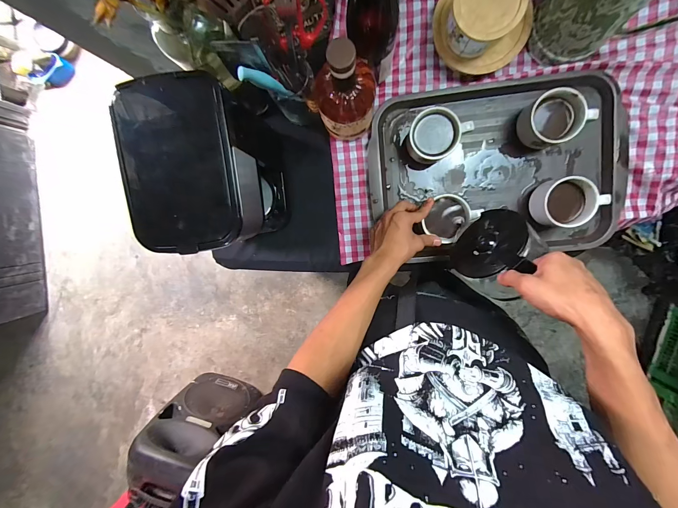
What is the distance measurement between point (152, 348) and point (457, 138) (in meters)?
1.453

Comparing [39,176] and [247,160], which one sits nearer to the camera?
[247,160]

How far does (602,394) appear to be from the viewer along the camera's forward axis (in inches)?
11.77

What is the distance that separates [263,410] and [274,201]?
36.7cm

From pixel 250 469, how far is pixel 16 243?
1.599 metres

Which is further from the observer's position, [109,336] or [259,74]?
[109,336]

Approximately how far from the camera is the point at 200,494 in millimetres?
220

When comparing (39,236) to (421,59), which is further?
(39,236)

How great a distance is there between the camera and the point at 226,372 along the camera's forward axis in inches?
52.59

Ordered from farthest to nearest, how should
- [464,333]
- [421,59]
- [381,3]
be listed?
[421,59], [381,3], [464,333]

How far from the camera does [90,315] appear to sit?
1.322 metres

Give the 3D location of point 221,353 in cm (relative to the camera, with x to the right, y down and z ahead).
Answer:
(-53.0, 44.9, 133.3)

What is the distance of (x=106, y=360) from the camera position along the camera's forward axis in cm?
133.8

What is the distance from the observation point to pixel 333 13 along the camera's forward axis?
0.493 m

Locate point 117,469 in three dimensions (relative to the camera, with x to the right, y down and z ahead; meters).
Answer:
(-1.022, 0.996, 1.364)

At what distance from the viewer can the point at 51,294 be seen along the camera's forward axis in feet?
4.245

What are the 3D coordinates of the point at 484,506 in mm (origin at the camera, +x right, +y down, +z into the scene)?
(97, 168, 196)

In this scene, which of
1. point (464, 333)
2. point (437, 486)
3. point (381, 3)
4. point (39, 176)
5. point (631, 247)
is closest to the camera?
point (437, 486)

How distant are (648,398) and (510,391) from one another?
129 millimetres

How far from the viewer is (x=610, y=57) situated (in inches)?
19.09

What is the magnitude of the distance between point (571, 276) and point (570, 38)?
375 mm

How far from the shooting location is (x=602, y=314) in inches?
11.71

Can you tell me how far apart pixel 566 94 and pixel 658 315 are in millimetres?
1214
